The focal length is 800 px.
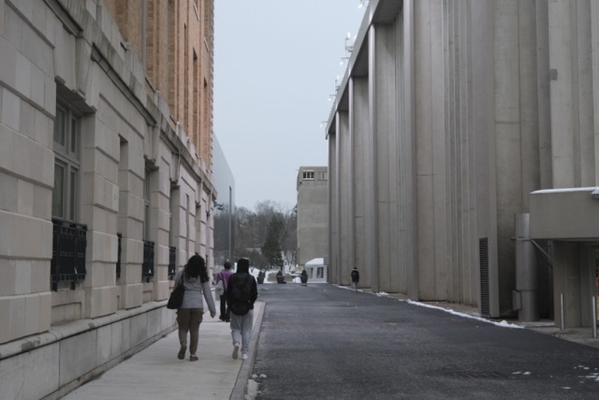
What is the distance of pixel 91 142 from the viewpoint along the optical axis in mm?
11312

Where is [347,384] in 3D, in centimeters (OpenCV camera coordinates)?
(67, 255, 1112)

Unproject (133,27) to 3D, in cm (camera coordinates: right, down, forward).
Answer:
(-329, -342, 1588)

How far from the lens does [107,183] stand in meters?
12.2

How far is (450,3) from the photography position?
1363 inches

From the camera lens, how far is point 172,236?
22.3 meters

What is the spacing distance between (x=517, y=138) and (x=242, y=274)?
13234mm

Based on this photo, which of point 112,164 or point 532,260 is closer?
point 112,164

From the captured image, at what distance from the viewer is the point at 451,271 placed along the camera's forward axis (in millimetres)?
35312

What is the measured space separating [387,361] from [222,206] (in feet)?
105

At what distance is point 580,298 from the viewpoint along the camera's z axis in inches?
776

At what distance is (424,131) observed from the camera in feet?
121

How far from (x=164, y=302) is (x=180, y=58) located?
9.23 metres

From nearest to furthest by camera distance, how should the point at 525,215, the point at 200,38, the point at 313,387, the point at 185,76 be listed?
1. the point at 313,387
2. the point at 525,215
3. the point at 185,76
4. the point at 200,38

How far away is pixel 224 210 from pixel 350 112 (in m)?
15.0

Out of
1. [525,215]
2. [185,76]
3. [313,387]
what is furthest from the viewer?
[185,76]

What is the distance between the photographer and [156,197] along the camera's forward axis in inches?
708

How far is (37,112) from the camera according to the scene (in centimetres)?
836

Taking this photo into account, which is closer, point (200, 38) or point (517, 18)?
point (517, 18)

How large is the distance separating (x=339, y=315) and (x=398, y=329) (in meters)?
6.02

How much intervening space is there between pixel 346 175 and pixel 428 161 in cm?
3838

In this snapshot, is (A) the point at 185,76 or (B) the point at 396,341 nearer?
(B) the point at 396,341

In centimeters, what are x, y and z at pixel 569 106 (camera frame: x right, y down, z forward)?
(770, -267, 2289)
